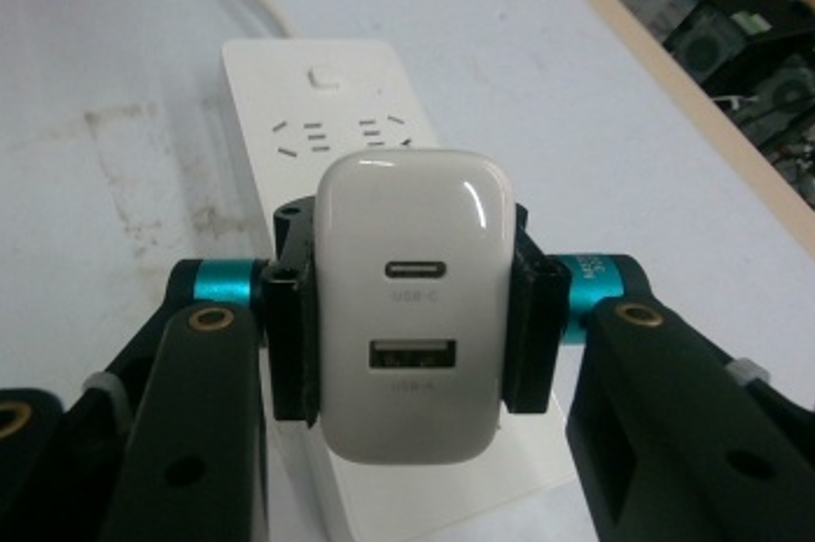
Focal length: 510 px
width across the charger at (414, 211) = 0.034 m
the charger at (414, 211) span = 0.060 m
